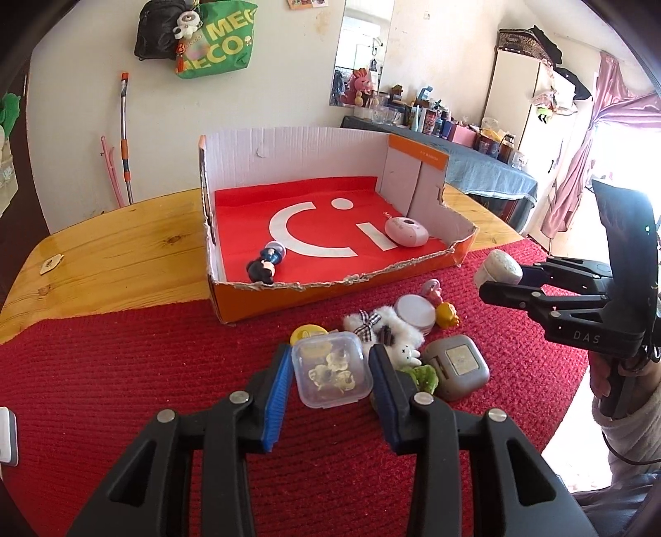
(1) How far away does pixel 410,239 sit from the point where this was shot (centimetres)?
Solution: approx. 27.1 cm
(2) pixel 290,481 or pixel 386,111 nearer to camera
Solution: pixel 290,481
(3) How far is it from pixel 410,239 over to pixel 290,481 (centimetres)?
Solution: approx. 25.4 cm
